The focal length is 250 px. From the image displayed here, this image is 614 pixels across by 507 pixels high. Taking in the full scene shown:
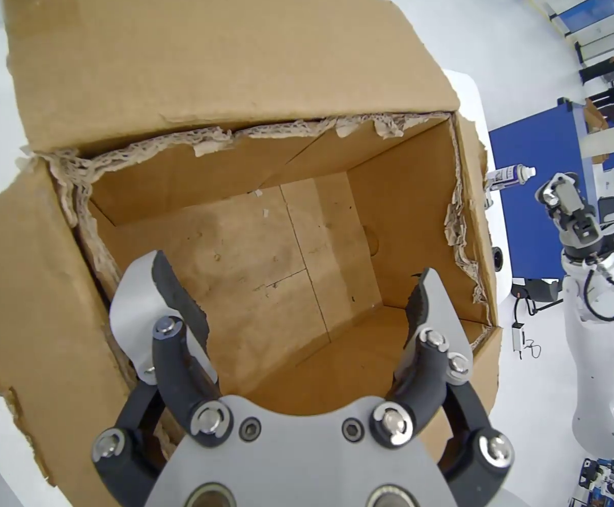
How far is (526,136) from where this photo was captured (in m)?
0.860

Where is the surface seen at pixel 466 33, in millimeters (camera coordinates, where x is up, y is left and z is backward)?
(1936, -1406, -2053)

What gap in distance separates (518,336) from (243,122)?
3091 mm

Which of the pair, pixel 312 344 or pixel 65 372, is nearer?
pixel 65 372

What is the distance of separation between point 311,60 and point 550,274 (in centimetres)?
120.3

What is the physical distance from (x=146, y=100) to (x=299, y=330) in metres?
0.257

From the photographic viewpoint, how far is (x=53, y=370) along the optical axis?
0.078 meters

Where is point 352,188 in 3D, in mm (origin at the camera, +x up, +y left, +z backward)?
(91, -63, -347)

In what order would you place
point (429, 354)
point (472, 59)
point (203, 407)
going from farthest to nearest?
1. point (472, 59)
2. point (429, 354)
3. point (203, 407)

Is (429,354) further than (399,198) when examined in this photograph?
No

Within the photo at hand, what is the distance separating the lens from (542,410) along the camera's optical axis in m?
2.372

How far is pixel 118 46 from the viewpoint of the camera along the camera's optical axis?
0.302 feet

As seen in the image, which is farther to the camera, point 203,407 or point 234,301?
point 234,301

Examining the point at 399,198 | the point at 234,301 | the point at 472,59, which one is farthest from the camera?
the point at 472,59

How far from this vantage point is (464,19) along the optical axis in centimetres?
205.5

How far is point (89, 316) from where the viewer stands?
0.269 feet

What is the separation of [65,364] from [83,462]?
4.0cm

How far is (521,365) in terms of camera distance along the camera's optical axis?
7.236 feet

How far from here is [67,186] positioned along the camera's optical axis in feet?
0.271

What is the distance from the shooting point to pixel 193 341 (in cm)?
8.0

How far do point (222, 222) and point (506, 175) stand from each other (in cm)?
60.8

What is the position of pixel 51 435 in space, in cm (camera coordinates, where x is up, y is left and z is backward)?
(-6.8, 9.6, -7.7)

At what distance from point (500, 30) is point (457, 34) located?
1.211m
